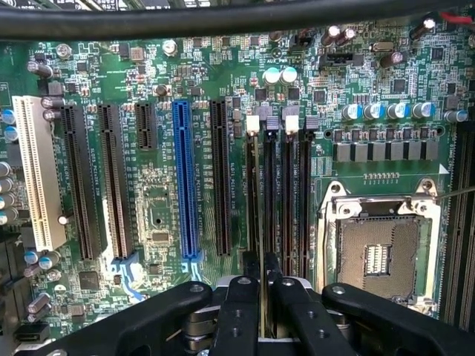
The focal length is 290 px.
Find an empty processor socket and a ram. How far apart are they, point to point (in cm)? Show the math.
Empty processor socket: pixel (378, 256), depth: about 18.3 cm
Ram: pixel (262, 222), depth: about 17.8 cm
Offset in the image plane: about 7.7 cm
Depth offset = 18.3 - 17.8 = 0.5 cm
Straight-line distance = sqrt(offset in the image plane^2 + depth offset^2) = sqrt(7.7^2 + 0.5^2) = 7.7 cm
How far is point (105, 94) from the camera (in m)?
0.165
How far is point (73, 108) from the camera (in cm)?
15.6
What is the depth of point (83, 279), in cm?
18.4
